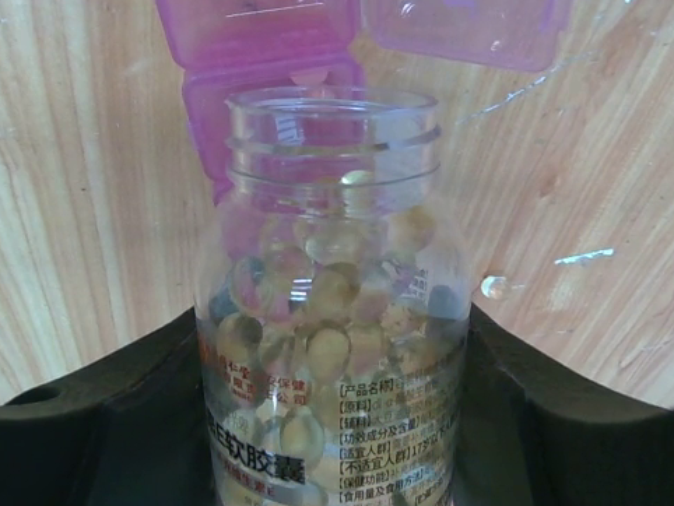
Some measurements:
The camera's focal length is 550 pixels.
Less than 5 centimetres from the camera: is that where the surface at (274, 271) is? No
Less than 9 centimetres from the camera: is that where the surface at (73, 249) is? No
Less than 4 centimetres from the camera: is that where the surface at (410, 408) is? No
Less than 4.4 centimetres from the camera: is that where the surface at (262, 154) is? No
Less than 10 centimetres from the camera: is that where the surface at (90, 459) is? Yes
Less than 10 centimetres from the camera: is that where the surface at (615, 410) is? Yes
